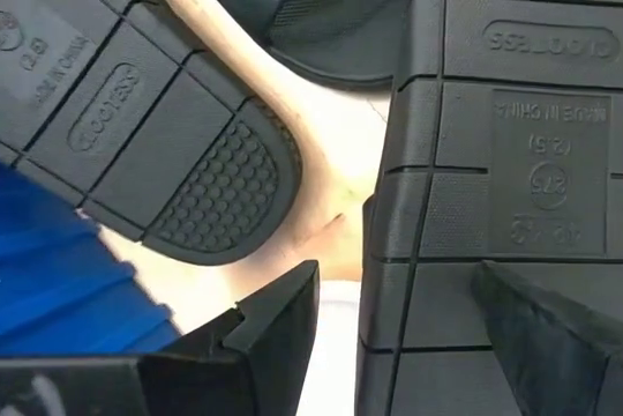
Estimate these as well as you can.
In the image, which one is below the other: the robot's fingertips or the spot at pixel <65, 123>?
The robot's fingertips.
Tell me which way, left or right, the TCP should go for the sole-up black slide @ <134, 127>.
Left.
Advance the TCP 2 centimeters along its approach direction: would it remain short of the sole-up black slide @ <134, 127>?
Yes.
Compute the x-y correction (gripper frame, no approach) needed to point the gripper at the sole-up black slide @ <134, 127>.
Left 10.2 centimeters and up 3.7 centimeters.
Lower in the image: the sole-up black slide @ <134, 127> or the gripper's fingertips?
The gripper's fingertips.
